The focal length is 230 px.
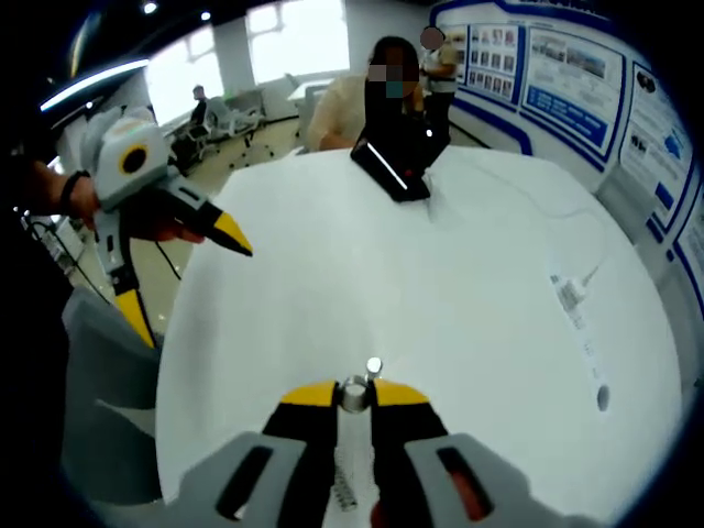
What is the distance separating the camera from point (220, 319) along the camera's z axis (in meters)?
0.25

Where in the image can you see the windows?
(298, 37)

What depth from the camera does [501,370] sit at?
0.653 feet

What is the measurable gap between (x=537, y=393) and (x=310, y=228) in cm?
38.4

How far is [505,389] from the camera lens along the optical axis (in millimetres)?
185

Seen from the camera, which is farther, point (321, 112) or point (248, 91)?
point (248, 91)

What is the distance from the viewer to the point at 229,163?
94.93 inches

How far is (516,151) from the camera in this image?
1.82 m

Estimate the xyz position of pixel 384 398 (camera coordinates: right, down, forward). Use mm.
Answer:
(11, 50, 82)

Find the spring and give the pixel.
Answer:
(347,497)

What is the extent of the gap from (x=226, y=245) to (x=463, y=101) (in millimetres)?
3638

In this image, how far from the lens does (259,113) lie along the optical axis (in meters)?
1.91

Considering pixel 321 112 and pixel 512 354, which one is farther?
pixel 321 112

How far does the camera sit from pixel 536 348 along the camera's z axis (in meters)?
0.21

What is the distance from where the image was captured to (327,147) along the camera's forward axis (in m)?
0.71

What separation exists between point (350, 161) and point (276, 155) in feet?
7.68

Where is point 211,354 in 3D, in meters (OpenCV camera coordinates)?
(-0.171, 0.097, 0.223)

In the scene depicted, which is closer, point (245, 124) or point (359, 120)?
point (359, 120)

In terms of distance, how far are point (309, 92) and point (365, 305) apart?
43.40 inches
